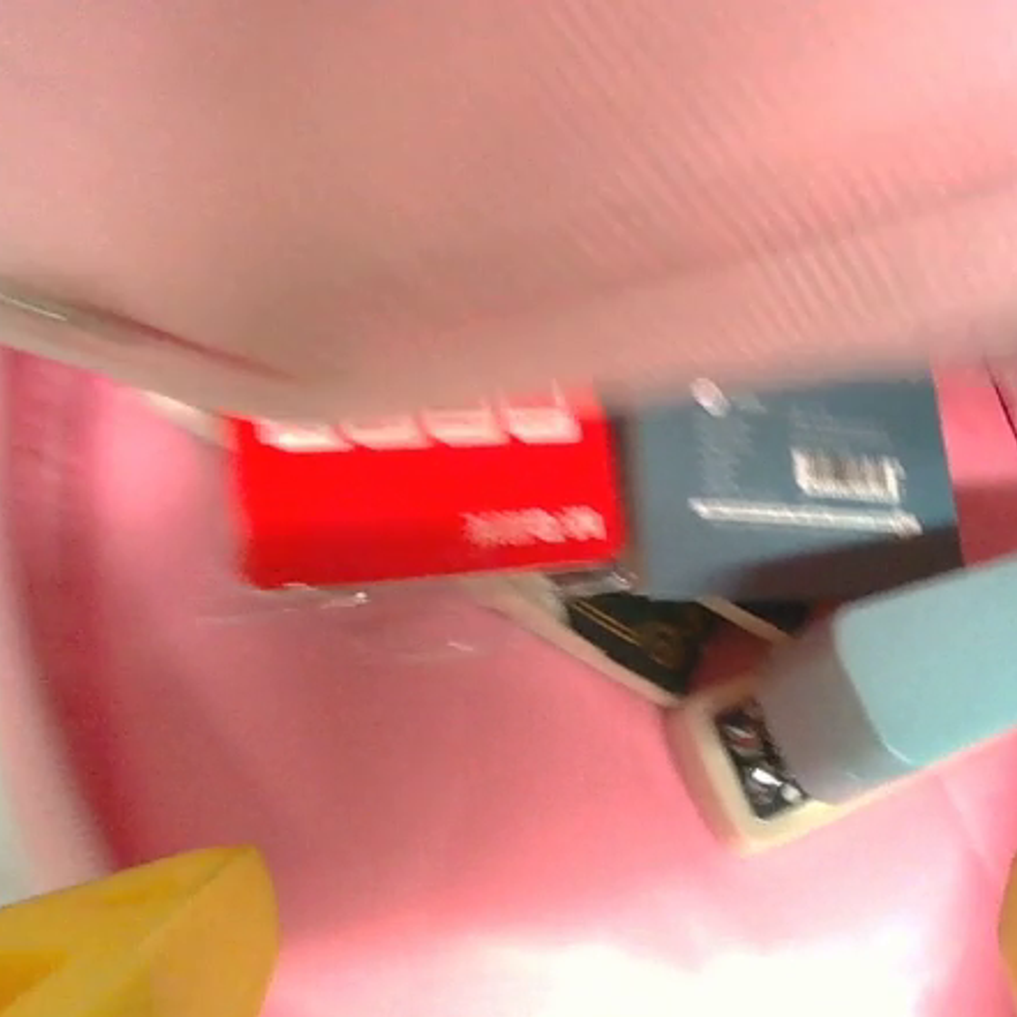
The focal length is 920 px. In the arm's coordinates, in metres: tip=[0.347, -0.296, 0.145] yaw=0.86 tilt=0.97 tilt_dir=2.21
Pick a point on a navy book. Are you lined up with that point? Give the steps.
Navy book: pixel (792, 480)
Spot straight below the gripper: (477, 956)
Error right in the picture ≈ 0.062 m
Error up in the picture ≈ 0.103 m
Picture right, in the arm's axes = (cos(yaw), sin(yaw)) = (cos(0.86), sin(0.86)) = (0.652, 0.758)
Picture up, in the arm's axes = (-sin(yaw), cos(yaw)) = (-0.758, 0.652)
Move = error right × picture right + error up × picture up = 0.062 × (0.652, 0.758) + 0.103 × (-0.758, 0.652) = (-0.038, 0.114) m
Goal = tip + move = (0.347, -0.296) + (-0.038, 0.114) = (0.309, -0.182) m
Distance to move = √((-0.038)² + 0.114²) = 0.120 m
Lined up (within 0.02 m)? 0.120 ≥ 0.02, so no
